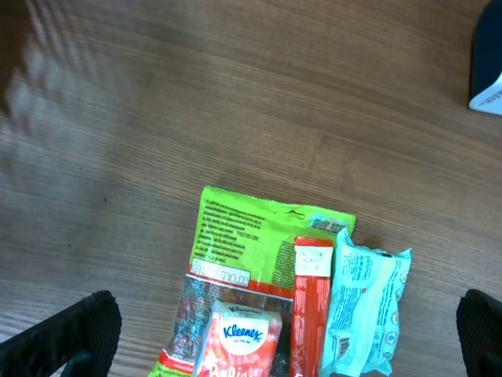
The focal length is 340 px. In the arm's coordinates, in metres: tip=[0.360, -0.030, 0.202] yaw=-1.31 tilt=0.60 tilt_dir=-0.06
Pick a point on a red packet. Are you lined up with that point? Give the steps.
Red packet: at (314, 249)
Where the gripper would land if it went straight down: (239, 254)
Error right in the picture: about 0.062 m
Error up in the picture: about 0.004 m
Picture right, in the arm's axes = (cos(yaw), sin(yaw)) = (cos(-1.31), sin(-1.31)) = (0.258, -0.966)
Picture up, in the arm's axes = (-sin(yaw), cos(yaw)) = (0.966, 0.258)
Move = error right * picture right + error up * picture up = 0.062 * (0.258, -0.966) + 0.004 * (0.966, 0.258) = (0.020, -0.059) m
New position = tip + move = (0.360, -0.030) + (0.020, -0.059) = (0.380, -0.089) m
Length of the move = sqrt(0.020^2 + (-0.059)^2) = 0.062 m
Lined up (within 0.02 m)? 0.062 >= 0.02, so no
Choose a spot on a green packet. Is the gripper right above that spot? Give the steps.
Green packet: at (249, 225)
Where the gripper would land if it went straight down: (239, 254)
Error right in the picture: about 0.007 m
Error up in the picture: about 0.024 m
Picture right, in the arm's axes = (cos(yaw), sin(yaw)) = (cos(-1.31), sin(-1.31)) = (0.258, -0.966)
Picture up, in the arm's axes = (-sin(yaw), cos(yaw)) = (0.966, 0.258)
Move = error right * picture right + error up * picture up = 0.007 * (0.258, -0.966) + 0.024 * (0.966, 0.258) = (0.025, -0.001) m
New position = tip + move = (0.360, -0.030) + (0.025, -0.001) = (0.385, -0.031) m
Length of the move = sqrt(0.025^2 + (-0.001)^2) = 0.025 m
Lined up (within 0.02 m)? 0.025 >= 0.02, so no
